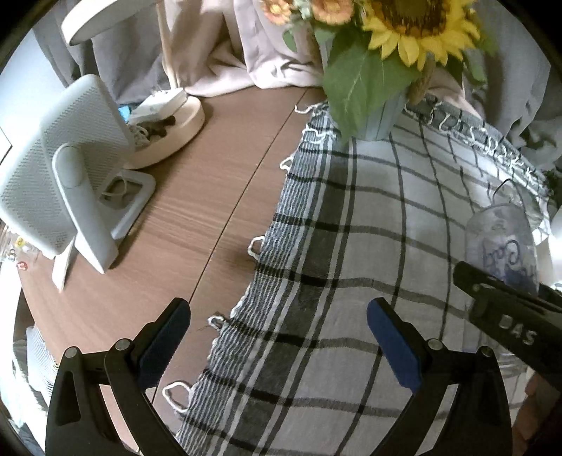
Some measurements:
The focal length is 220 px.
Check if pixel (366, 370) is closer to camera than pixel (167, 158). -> yes
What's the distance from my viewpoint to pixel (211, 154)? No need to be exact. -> Pixel (211, 154) sits about 268 millimetres away.
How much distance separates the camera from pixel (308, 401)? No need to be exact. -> Maybe 131 millimetres.
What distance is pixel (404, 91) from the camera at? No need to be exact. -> I'd say 171 millimetres.
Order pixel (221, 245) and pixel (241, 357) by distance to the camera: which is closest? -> Closer: pixel (241, 357)
